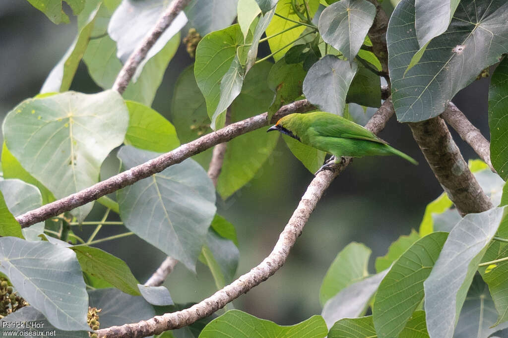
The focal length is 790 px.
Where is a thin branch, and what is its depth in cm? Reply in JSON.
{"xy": [158, 164], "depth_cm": 83.5}
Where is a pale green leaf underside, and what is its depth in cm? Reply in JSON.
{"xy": [66, 139], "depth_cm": 94.7}
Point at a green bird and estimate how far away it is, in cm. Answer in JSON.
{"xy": [335, 136], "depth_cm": 97.9}
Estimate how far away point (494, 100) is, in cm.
77.6
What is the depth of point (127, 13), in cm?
113.3
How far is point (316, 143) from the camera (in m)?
0.97
